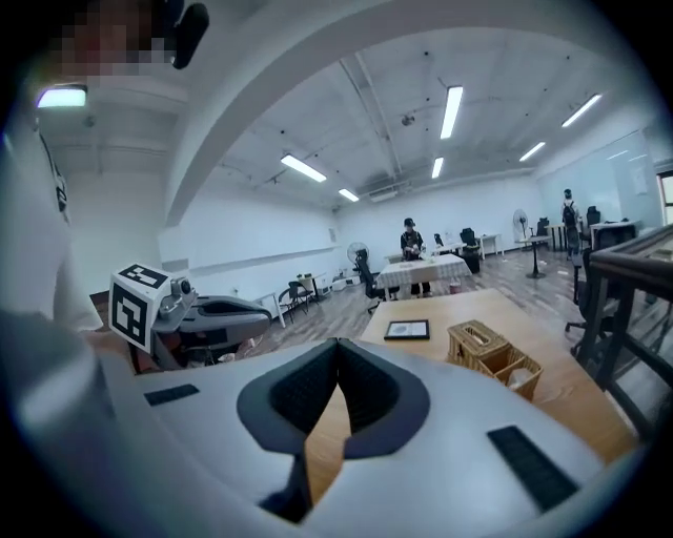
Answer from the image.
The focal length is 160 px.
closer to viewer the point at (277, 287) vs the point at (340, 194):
The point at (277, 287).
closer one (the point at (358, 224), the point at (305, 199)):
The point at (305, 199).
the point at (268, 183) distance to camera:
375 cm.
